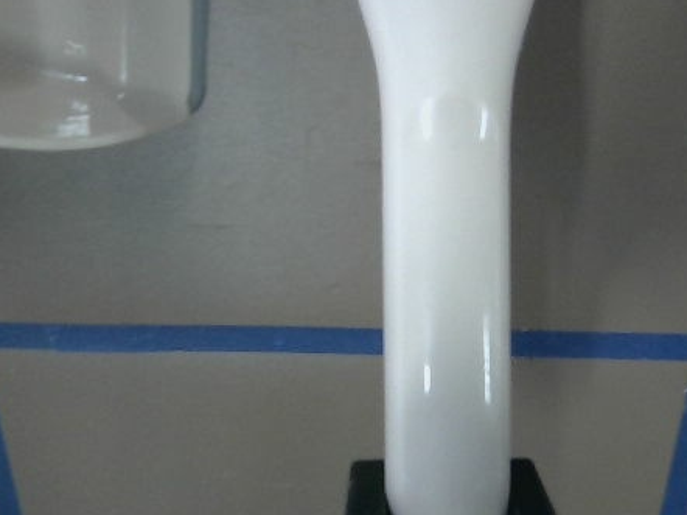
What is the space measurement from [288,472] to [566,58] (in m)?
0.167

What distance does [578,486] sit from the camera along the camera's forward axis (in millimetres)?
249

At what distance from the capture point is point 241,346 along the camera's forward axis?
0.237 metres

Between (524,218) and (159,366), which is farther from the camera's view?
(159,366)

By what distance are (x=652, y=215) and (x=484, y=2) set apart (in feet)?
0.365

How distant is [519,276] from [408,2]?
115 millimetres

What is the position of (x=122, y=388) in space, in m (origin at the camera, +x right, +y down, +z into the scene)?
(-0.074, 0.044, 0.248)

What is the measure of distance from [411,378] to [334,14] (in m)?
0.106

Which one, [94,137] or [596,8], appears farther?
[94,137]

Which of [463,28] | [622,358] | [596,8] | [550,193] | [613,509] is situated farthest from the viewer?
[613,509]

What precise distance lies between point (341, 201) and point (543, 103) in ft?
0.211

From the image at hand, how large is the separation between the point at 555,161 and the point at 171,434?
158 millimetres

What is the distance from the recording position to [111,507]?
271mm

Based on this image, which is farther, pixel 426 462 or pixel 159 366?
pixel 159 366

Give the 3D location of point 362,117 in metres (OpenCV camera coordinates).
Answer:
(0.005, -0.039, 0.202)

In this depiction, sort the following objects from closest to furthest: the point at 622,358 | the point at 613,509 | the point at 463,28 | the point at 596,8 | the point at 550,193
the point at 463,28 < the point at 596,8 < the point at 550,193 < the point at 622,358 < the point at 613,509

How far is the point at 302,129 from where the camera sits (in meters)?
0.205

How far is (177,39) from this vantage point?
0.647 ft

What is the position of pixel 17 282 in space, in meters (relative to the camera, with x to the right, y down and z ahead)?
(-0.102, 0.008, 0.234)

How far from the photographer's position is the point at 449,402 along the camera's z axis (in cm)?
12.9

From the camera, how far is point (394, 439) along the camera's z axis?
0.135 metres

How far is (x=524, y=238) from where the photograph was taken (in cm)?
21.3

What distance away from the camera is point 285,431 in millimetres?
250
